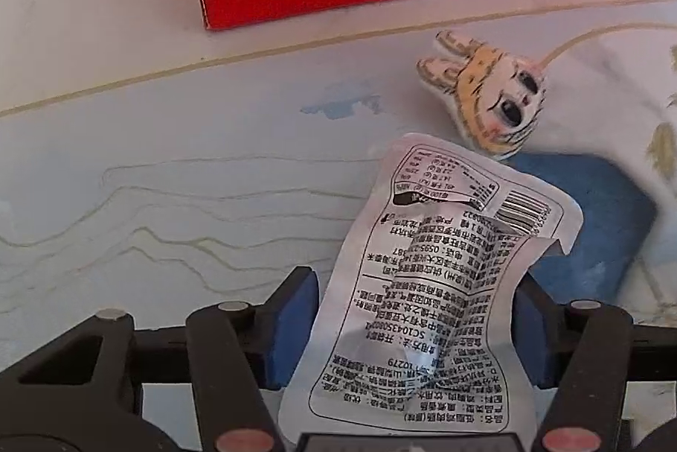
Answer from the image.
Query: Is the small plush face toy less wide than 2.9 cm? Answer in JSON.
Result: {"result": false}
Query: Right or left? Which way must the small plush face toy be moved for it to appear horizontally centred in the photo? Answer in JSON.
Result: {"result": "left"}
